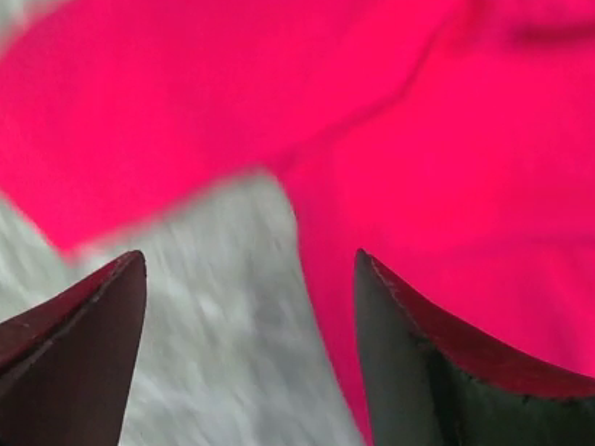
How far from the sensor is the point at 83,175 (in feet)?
0.693

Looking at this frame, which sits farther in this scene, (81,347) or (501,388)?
(81,347)

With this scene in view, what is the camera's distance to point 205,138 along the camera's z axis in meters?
0.204

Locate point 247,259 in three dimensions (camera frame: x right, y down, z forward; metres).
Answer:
(-0.019, 0.014, 0.217)

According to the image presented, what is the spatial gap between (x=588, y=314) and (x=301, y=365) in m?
0.106

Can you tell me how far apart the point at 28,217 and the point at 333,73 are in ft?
0.426

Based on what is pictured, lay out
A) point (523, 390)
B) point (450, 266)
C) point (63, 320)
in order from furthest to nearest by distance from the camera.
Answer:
1. point (450, 266)
2. point (63, 320)
3. point (523, 390)

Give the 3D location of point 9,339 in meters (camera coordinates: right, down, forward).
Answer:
(-0.045, 0.018, 0.088)

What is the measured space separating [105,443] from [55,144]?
131 millimetres

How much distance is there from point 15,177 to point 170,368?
97 mm

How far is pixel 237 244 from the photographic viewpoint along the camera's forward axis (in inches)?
8.49

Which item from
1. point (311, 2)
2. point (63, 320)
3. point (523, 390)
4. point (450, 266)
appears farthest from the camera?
point (450, 266)

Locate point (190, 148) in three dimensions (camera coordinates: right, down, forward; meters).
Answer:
(-0.039, -0.027, 0.206)

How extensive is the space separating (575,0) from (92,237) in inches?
7.44

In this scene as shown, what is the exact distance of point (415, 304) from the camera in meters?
0.108

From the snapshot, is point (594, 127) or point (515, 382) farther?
point (594, 127)

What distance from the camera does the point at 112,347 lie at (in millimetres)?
117

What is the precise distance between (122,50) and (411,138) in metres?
0.106

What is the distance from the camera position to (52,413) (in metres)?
0.086

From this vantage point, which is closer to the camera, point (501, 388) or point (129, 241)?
point (501, 388)

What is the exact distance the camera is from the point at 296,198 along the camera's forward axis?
0.208 meters

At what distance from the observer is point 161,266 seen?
0.220 meters

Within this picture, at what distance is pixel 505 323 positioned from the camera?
0.701 feet
